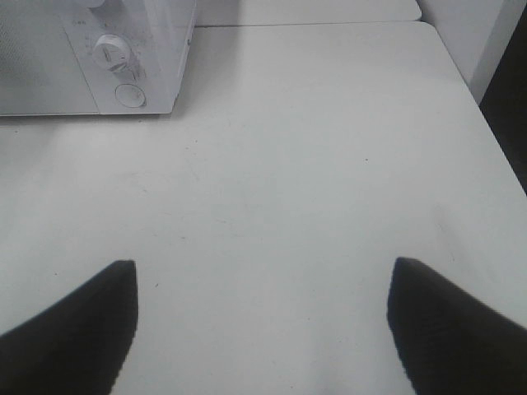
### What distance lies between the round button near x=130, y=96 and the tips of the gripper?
Roughly 437 millimetres.

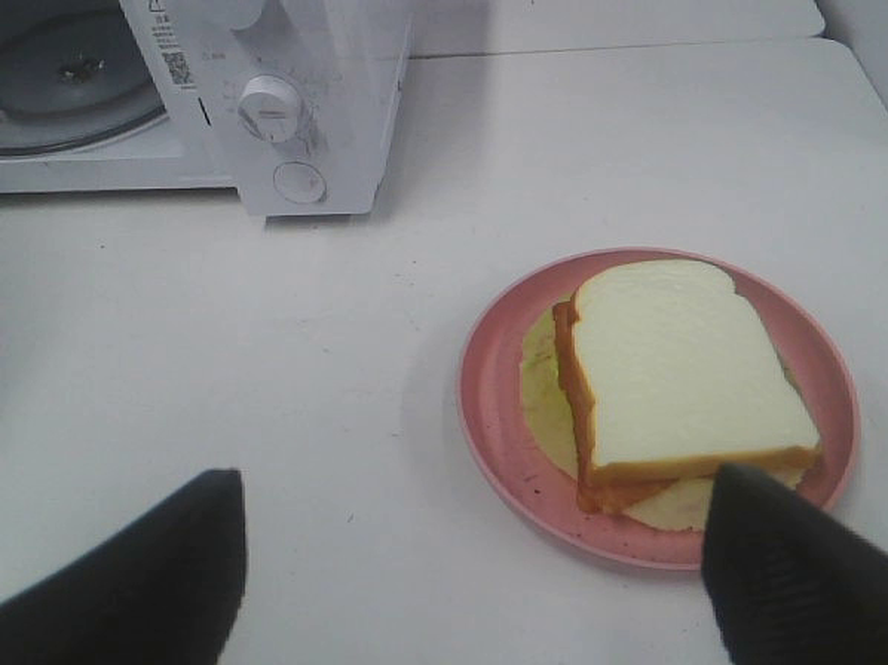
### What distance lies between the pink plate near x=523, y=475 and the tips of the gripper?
Roughly 282 millimetres.

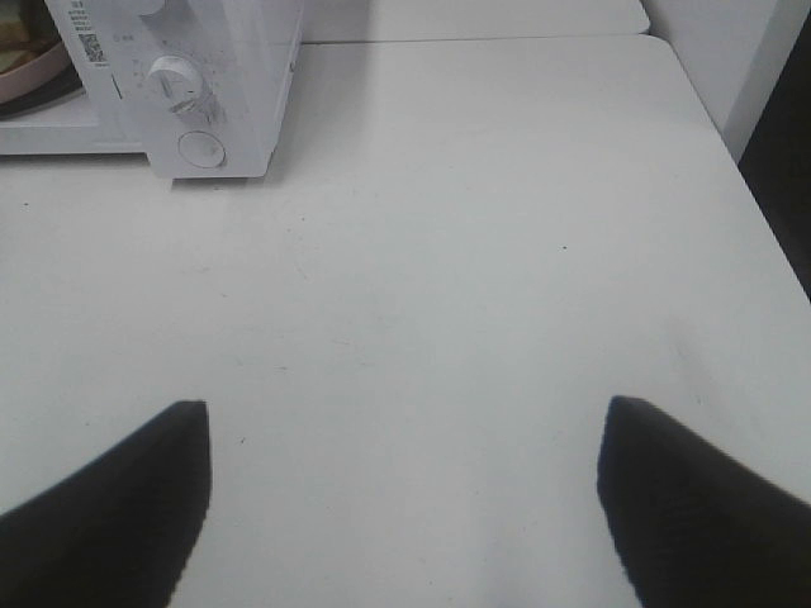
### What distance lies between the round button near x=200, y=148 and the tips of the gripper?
Roughly 437 millimetres.

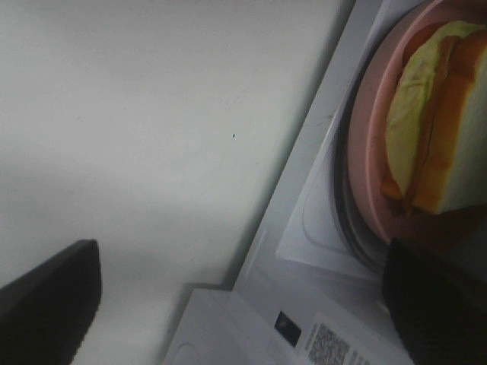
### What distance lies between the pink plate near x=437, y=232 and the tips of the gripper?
Roughly 265 millimetres.

